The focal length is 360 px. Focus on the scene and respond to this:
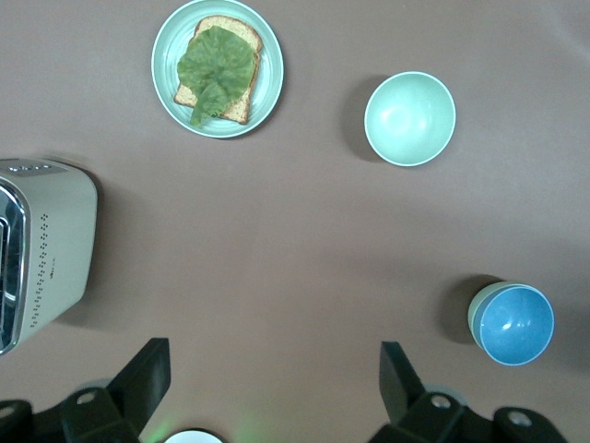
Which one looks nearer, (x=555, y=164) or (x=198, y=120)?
(x=198, y=120)

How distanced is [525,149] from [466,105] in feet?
0.419

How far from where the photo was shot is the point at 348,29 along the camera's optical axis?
0.547 metres

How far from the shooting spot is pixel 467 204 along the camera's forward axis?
23.91 inches

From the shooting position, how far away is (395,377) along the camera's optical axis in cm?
12.4

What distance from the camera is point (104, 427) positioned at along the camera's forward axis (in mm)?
87

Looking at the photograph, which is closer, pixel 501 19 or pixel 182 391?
pixel 501 19

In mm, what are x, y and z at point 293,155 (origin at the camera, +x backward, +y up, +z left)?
(-589, 115, 7)

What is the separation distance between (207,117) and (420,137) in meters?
0.340

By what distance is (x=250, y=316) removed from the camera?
0.651 m

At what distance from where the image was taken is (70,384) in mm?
682

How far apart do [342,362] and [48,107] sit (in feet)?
2.191

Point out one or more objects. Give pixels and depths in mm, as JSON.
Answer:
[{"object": "green bowl", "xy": [474, 311], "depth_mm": 605}]

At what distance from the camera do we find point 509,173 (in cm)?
59.6

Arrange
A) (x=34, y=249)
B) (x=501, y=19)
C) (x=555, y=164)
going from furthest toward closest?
(x=555, y=164) → (x=501, y=19) → (x=34, y=249)

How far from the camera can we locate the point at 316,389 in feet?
2.244

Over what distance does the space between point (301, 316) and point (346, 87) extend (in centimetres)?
39.9

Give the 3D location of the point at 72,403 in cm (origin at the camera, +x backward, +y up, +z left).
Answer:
(-10.2, -5.2, 6.5)
